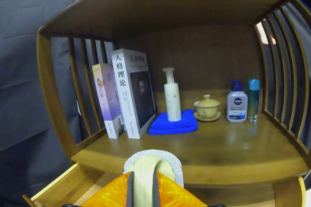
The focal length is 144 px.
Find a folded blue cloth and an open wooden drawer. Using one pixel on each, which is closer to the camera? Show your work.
Folded blue cloth: pixel (174, 124), depth ≈ 38.5 cm
Open wooden drawer: pixel (62, 191), depth ≈ 25.2 cm
Compare the depths: 25.2 < 38.5
Closer to the camera: open wooden drawer
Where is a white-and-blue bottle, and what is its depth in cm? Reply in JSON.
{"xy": [236, 102], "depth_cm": 34.5}
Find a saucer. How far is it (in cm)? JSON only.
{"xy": [208, 120], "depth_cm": 39.9}
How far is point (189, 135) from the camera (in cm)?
35.4
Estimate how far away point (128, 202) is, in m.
0.08
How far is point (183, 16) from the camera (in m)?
0.31
